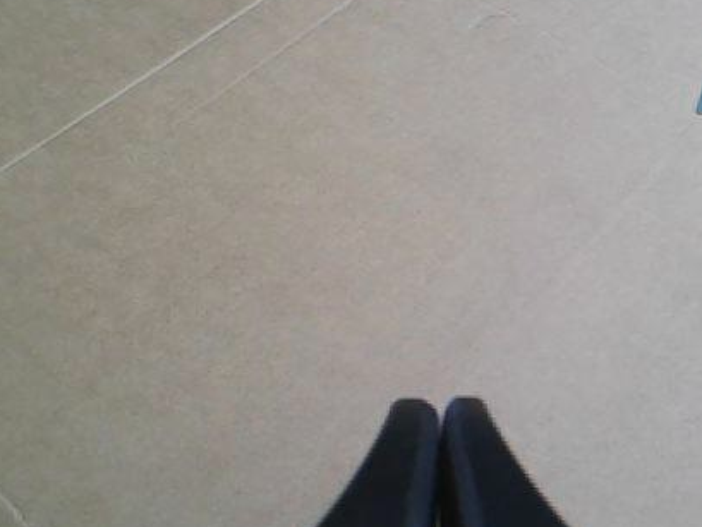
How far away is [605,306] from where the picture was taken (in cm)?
29.2

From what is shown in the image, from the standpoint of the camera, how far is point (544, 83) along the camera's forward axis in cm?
35.1

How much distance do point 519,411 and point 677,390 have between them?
5.4 centimetres

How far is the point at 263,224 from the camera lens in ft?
1.02

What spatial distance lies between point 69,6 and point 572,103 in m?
0.22

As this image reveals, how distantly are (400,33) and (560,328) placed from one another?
155 millimetres

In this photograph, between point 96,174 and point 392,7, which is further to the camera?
point 392,7

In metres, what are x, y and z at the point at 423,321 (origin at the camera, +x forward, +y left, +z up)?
(0.288, -0.025, -0.020)

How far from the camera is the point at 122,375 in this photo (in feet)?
0.91

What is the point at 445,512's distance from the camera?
0.10 metres

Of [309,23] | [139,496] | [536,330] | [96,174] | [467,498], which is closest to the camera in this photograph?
[467,498]

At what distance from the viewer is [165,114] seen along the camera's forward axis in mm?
339

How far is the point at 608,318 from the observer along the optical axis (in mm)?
289

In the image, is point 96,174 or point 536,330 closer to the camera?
point 536,330

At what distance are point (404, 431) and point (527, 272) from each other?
0.20 m

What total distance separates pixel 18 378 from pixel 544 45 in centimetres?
24.5

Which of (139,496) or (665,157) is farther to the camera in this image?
(665,157)

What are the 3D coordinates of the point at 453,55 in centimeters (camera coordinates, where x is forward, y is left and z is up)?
(36.0, -4.4, 8.9)

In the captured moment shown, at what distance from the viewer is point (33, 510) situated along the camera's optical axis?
25.5cm

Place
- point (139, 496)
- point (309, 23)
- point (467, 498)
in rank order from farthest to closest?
point (309, 23) > point (139, 496) > point (467, 498)

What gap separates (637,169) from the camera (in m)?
0.33

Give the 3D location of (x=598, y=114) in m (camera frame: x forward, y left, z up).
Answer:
(0.342, -0.102, 0.062)

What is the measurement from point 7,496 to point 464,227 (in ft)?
0.55
